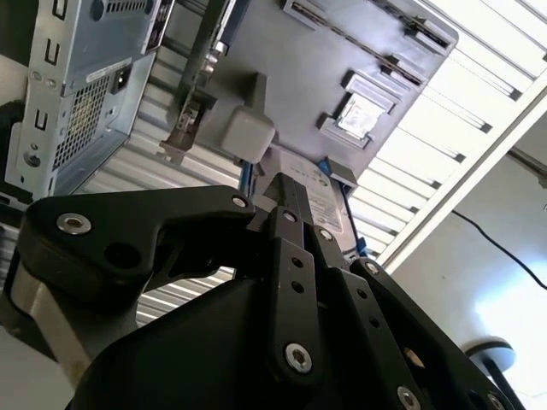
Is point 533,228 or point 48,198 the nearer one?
It looks like point 48,198 is nearer.
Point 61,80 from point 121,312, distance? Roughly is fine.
My estimate is 149 mm.
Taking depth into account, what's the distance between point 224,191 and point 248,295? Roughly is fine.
I get 43 mm.
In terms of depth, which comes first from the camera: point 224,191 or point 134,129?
Point 224,191, by the look of it.
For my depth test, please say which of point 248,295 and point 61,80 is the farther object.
Point 61,80, it's more distant.
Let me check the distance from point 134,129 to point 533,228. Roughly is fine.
About 1686 mm apart.
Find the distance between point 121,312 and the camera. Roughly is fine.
About 69 mm.
